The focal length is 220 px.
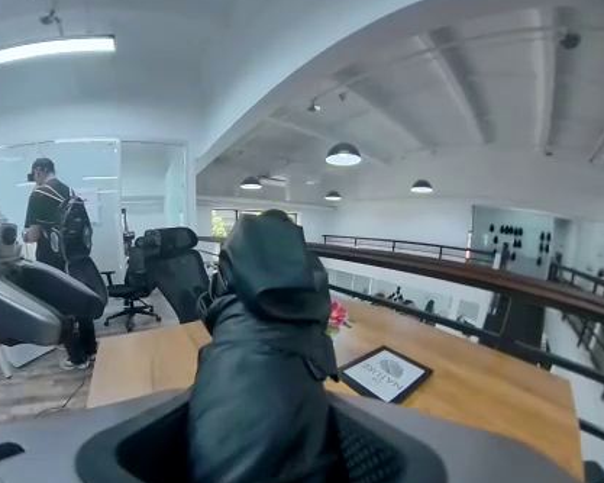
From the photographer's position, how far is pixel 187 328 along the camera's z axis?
0.58 m

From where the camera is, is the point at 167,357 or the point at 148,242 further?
the point at 148,242

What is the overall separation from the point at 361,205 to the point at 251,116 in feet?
17.71

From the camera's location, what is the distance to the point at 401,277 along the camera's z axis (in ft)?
18.43

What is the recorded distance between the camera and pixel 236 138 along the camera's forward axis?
7.873ft

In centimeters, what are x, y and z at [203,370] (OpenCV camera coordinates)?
(-4.3, 5.7, 8.0)

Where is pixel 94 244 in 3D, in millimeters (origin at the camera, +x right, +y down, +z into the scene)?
(-2656, -90, 2106)

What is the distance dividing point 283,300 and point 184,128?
3551 millimetres

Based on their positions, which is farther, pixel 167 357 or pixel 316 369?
pixel 167 357

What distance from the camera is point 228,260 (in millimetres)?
105

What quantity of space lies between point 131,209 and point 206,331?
10.989 ft

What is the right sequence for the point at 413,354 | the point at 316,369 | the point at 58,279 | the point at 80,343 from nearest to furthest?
the point at 316,369 < the point at 58,279 < the point at 413,354 < the point at 80,343

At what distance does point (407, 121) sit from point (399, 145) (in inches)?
40.79

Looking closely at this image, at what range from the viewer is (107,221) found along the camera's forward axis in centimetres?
222.8

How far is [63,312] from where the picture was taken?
133 millimetres

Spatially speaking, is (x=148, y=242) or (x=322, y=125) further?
(x=322, y=125)

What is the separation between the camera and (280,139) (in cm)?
539.5

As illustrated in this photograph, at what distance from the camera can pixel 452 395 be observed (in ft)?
1.20

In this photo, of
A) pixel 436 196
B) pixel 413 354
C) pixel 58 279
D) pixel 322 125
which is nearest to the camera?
pixel 58 279

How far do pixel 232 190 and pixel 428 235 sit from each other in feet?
16.88

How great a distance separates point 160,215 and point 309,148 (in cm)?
406.5

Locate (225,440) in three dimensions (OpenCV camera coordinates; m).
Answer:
(-0.025, 0.070, 0.055)

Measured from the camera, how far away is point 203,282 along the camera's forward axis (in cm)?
138.9
